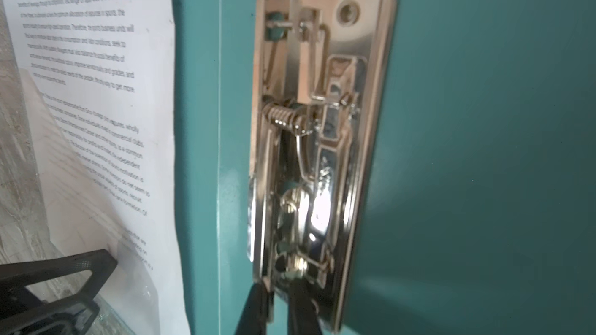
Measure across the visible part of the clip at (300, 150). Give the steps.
Physical size ≈ 3.5 cm
Opposite edges: (251, 142), (371, 162)
Apparent size = √((371 - 251)² + (162 - 142)²) = 122 px
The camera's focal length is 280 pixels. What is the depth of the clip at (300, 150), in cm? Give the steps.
Depth = focal length · physical size / apparent size = 280 · 3.5 / 122 = 8.0 cm
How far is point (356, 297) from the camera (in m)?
0.085
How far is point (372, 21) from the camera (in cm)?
6.5
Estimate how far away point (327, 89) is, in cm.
7.4
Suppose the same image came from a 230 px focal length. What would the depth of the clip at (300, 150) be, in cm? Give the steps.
Depth = focal length · physical size / apparent size = 230 · 3.5 / 122 = 6.6 cm
